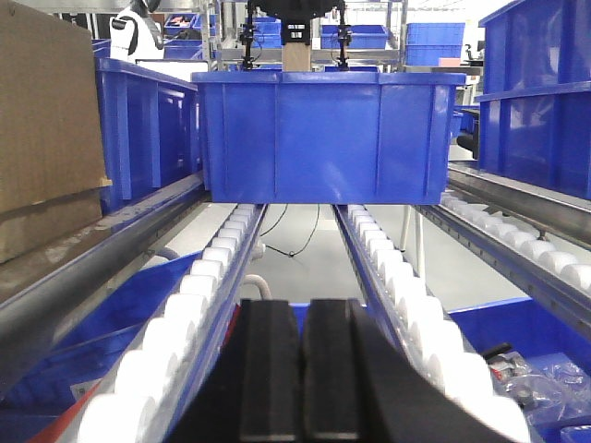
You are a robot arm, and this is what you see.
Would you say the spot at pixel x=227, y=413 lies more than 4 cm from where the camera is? Yes.
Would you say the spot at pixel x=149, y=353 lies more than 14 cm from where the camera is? Yes.
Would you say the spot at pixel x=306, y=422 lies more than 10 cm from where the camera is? No.
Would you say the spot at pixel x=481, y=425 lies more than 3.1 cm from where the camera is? Yes.
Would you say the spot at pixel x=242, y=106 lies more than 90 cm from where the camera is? No.
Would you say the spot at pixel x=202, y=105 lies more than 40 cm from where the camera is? Yes.
